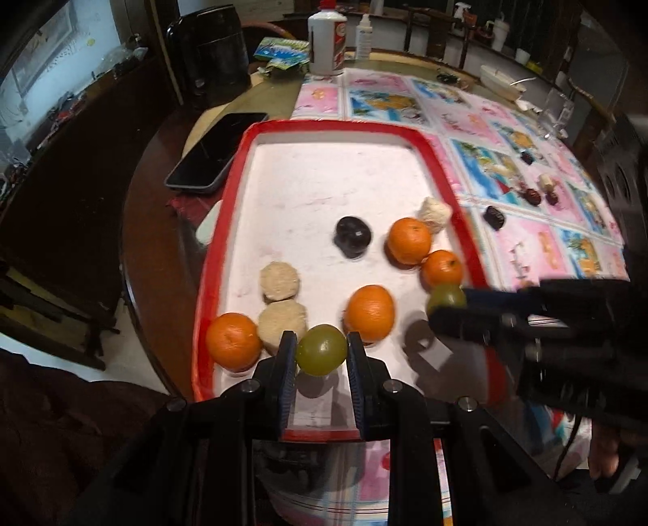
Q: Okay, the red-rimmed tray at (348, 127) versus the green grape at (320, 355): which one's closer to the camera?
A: the green grape
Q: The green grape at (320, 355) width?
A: 2.6 centimeters
